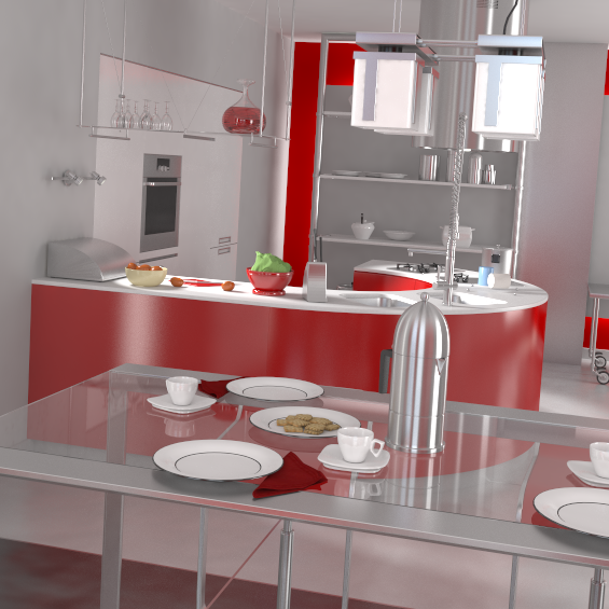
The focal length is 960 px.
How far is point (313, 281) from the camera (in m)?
4.404
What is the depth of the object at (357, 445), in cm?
163.5
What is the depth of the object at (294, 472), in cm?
154.4
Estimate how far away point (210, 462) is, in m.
1.573
